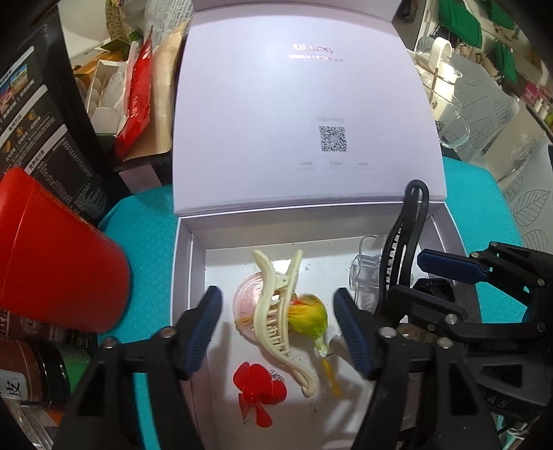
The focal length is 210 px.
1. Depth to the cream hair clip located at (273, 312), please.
129 mm
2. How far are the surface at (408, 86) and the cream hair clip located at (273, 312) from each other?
222 mm
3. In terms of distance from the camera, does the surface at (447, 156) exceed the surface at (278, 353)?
Yes
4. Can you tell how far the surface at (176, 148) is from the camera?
127 mm
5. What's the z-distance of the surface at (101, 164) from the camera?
155 mm
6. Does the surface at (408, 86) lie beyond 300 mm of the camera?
No
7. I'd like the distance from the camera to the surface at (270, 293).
131 mm
